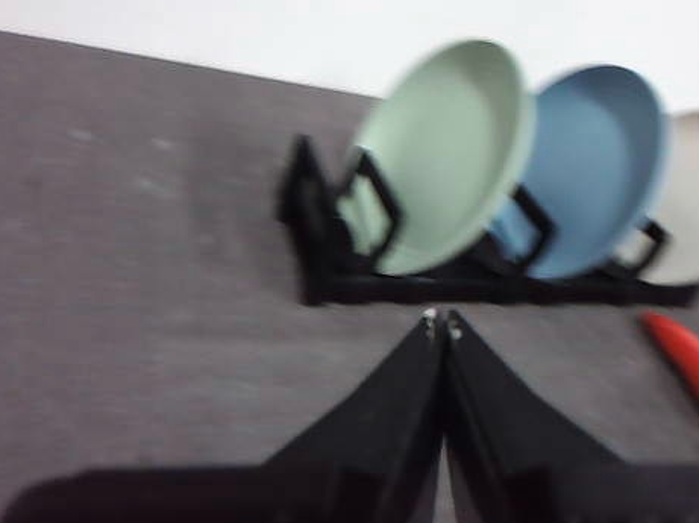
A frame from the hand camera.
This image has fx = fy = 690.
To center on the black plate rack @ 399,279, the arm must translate left.
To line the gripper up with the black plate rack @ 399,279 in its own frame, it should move 3.3 centimetres left and 17.3 centimetres down.
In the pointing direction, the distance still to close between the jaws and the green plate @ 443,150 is 42.1 centimetres.
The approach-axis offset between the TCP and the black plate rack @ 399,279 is 35.5 centimetres.
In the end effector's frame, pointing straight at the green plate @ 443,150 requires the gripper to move down.
